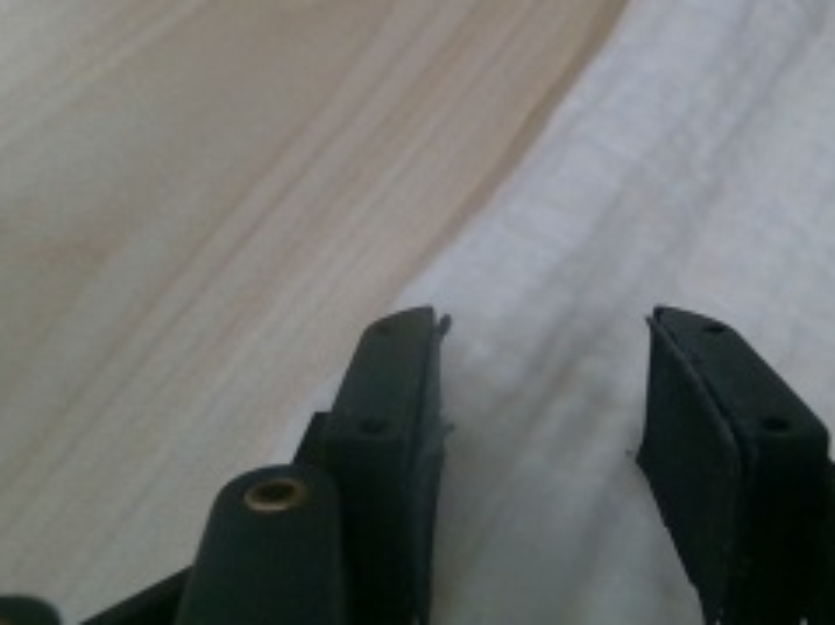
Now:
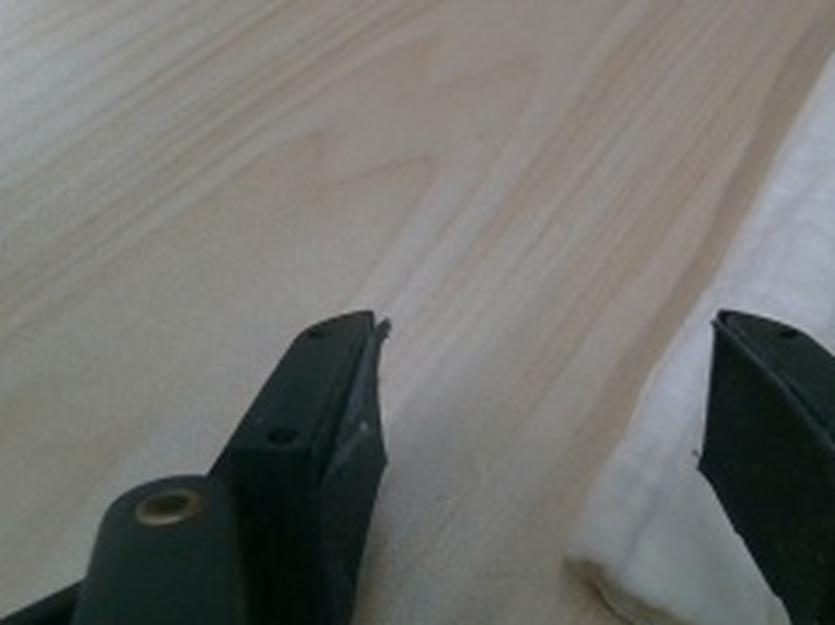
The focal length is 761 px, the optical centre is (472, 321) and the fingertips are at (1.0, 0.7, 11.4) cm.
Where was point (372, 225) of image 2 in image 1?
[336, 47]
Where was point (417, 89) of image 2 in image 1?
out of view
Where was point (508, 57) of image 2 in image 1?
out of view
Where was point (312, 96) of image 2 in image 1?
out of view
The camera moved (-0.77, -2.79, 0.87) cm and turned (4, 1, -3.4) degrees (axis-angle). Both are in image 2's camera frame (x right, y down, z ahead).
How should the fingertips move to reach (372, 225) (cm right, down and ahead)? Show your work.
Same point in image 1: (336, 47)
Lens distortion: small
Corrected for the turn = (336, 47) rotated by (-4, -1, 3.4) degrees = (340, 97)
Disparity in y = 97 − 225 = -128 px
Pixels from centre = 97 − 321 = -224 px
Depth = (focal length × move down − pixels from centre × move ahead) / disparity = (761 × (-2.79) − (-224) × 0.87) / (-128) = (-2123.19 − (-194.88)) / (-128) = -1928.31 / (-128) = 15.1 cm
Right of the camera = (x − centre x) × depth / focal length = (372 − 472) × 15.1 / 761 = -2.0 cm
Down from the camera = (y − centre y) × depth / focal length = (225 − 321) × 15.1 / 761 = -1.9 cm
Offset = (right, down, depth) − fingertips = (-2.0, -1.9, 15.1) − (1.0, 0.7, 11.4) = (-3.0, -2.6, 3.7) cm
Between the fingers? no
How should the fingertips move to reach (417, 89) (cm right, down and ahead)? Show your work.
Same point in image 1: out of view, so can't triangulate
Depth by eye ≈ 16.9 cm
Right of the camera = (x − centre x) × depth / focal length = (417 − 472) × 16.9 / 761 = -1.2 cm
Down from the camera = (y − centre y) × depth / focal length = (89 − 321) × 16.9 / 761 = -5.2 cm
Offset = (right, down, depth) − fingertips = (-1.2, -5.2, 16.9) − (1.0, 0.7, 11.4) = (-2.2, -5.9, 5.5) cm
Between the fingers? no
